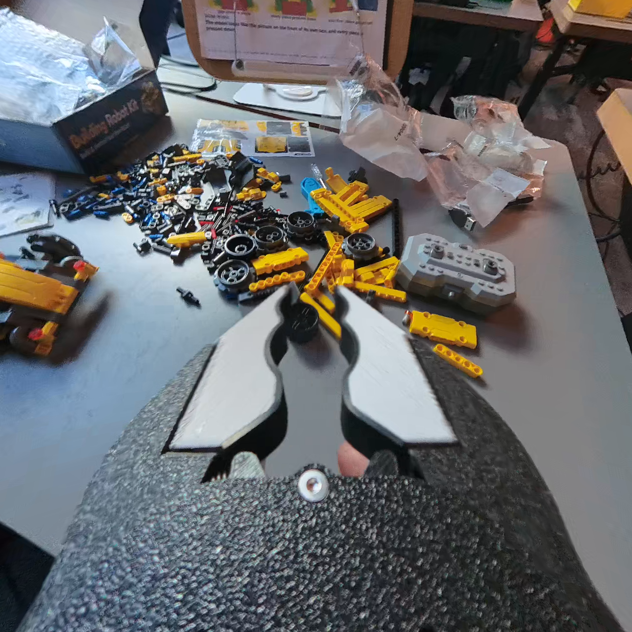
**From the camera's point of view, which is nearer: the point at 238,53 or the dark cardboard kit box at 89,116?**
the dark cardboard kit box at 89,116

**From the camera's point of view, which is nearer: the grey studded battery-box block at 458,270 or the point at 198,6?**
the grey studded battery-box block at 458,270

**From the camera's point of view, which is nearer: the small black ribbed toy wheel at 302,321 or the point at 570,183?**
the small black ribbed toy wheel at 302,321

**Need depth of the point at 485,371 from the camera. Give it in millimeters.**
roughly 225 millimeters

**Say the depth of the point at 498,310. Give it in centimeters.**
roughly 24.9 centimeters

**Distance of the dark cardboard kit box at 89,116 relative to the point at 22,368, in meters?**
roughly 0.316 meters

